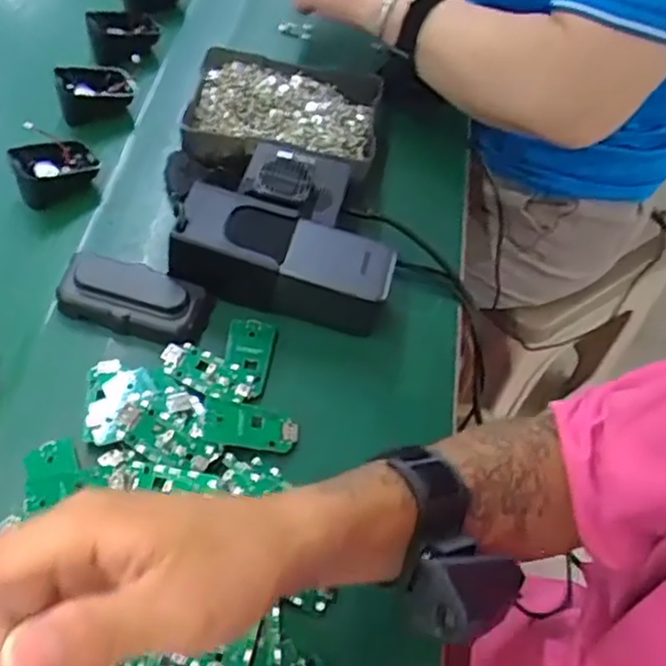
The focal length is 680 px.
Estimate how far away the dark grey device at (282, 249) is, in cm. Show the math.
Edges: (176, 228), (385, 302)
Physical size ≈ 16.2 cm
Size in the image = √((385 - 176)² + (302 - 228)²) = 222 px
Distance from the camera = focal length · physical size / size in the image = 680 · 16.2 / 222 = 49.6 cm
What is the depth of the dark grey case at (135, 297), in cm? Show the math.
Edges: (62, 277), (207, 324)
Physical size ≈ 11.1 cm
Size in the image = √((207 - 62)² + (324 - 277)²) = 152 px
Distance from the camera = focal length · physical size / size in the image = 680 · 11.1 / 152 = 49.7 cm
